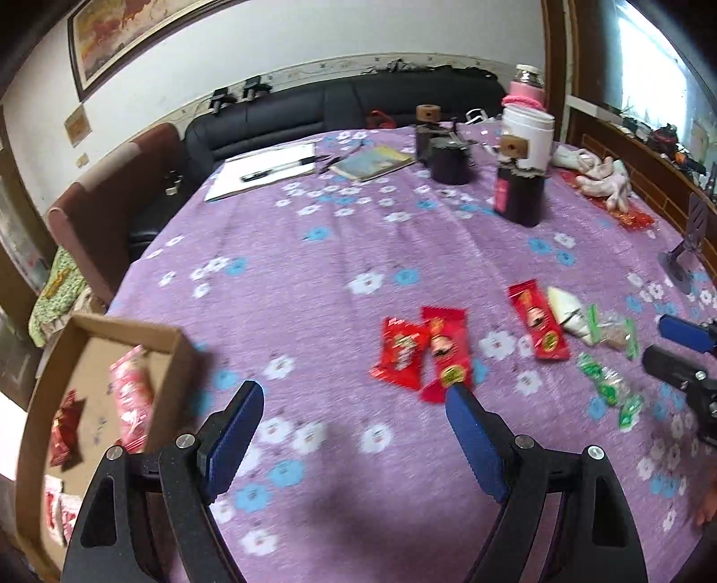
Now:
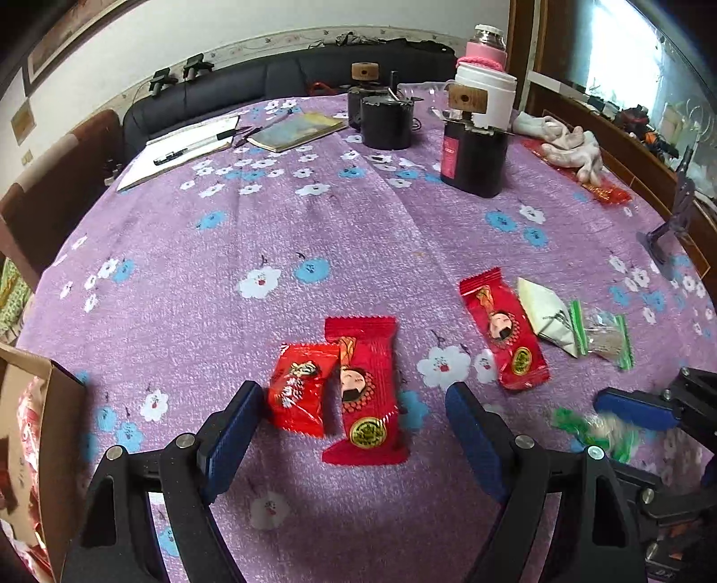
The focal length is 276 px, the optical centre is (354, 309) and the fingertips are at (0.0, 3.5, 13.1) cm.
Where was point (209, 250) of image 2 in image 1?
[321, 256]
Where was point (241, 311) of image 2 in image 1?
[354, 301]
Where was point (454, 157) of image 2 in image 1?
[504, 195]
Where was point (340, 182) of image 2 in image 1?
[418, 212]
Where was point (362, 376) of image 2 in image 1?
[449, 340]
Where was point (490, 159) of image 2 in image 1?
[532, 195]
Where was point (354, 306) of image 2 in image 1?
[437, 302]
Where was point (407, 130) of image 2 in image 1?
[466, 168]
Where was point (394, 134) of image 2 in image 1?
[456, 172]
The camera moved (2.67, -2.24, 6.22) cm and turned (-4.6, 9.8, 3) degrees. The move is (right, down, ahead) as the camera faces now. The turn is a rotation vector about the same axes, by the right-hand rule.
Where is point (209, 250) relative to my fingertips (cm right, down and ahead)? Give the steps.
Same point in image 1: (321, 256)
Lens distortion: too large to triangulate
Estimated depth ≈ 17.2 cm
Right of the camera ≈ -10.2 cm
Down from the camera ≈ -4.2 cm
Offset = (right, down, depth) − fingertips = (-10.2, -4.2, 17.2) − (0.0, 3.5, 13.1) = (-10.2, -7.7, 4.1) cm
Between the fingers? no
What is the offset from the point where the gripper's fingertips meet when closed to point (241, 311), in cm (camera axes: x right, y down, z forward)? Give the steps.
Same point in image 1: (354, 301)
Lens distortion: too large to triangulate
Estimated depth ≈ 14.4 cm
Right of the camera ≈ -6.3 cm
Down from the camera ≈ 0.1 cm
Offset = (right, down, depth) − fingertips = (-6.3, 0.1, 14.4) − (0.0, 3.5, 13.1) = (-6.3, -3.4, 1.3) cm
Between the fingers? no
